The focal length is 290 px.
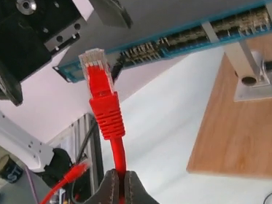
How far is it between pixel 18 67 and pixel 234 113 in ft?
1.483

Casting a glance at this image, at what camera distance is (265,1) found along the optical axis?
28.0cm

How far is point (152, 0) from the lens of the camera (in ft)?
1.395

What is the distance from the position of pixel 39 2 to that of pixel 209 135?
17.22 inches

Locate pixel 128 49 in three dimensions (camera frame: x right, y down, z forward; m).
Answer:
(-0.010, -0.069, 0.384)

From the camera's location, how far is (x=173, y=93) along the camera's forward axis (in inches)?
30.04

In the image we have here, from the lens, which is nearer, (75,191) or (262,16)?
(262,16)

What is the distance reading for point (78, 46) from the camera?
1.589ft

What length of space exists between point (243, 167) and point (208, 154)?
0.075m

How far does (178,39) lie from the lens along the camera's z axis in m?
0.347

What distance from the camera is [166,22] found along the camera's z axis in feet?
1.171

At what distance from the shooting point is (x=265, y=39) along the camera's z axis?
2.167 feet

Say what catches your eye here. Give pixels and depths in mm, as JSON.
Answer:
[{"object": "glossy red plastic plug", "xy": [100, 85], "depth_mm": 132}]

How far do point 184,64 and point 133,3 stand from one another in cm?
38.6

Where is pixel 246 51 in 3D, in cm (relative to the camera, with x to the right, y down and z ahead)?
(18.8, -8.4, 50.0)

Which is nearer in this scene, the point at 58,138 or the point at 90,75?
the point at 90,75

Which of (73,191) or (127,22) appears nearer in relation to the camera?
(127,22)

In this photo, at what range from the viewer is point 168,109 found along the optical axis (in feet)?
2.415
